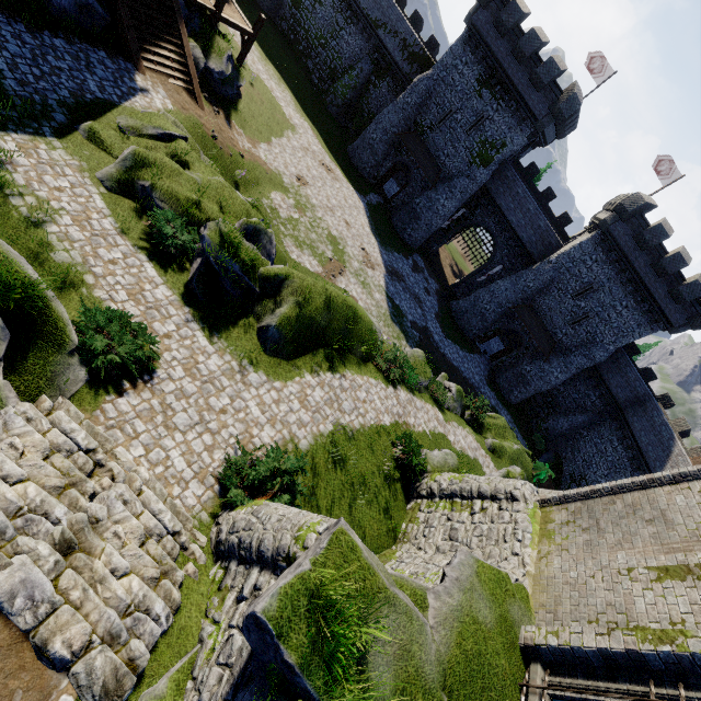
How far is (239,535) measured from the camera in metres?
7.74

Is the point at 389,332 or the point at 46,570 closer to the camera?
the point at 46,570

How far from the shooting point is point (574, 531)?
9.95 m

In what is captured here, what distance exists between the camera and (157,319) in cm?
1048

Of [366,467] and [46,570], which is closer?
[46,570]

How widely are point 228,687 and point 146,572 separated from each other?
8.21 feet

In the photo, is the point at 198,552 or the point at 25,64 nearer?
the point at 198,552

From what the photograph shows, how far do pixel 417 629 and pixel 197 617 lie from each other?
4.19 meters

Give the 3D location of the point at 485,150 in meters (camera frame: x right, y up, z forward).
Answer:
(11.92, 17.61, 30.88)

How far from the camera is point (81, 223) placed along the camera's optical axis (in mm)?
10477

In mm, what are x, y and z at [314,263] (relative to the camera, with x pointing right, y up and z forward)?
(-2253, 5512, 22188)

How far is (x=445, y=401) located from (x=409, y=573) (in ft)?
39.7

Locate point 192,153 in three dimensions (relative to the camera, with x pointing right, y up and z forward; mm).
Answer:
(-6869, 8532, 15211)

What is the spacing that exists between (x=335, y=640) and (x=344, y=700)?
2.51 feet

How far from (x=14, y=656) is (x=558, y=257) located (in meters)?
37.0

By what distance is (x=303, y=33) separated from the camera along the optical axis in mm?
37906

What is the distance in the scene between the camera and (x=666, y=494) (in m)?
9.27

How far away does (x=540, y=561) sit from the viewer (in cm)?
976

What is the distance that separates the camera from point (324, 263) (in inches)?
905

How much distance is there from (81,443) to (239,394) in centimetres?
433

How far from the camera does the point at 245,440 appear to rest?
1031cm

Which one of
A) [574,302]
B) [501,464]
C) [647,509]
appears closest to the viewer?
[647,509]

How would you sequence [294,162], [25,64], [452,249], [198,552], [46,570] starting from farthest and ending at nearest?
[452,249], [294,162], [25,64], [198,552], [46,570]
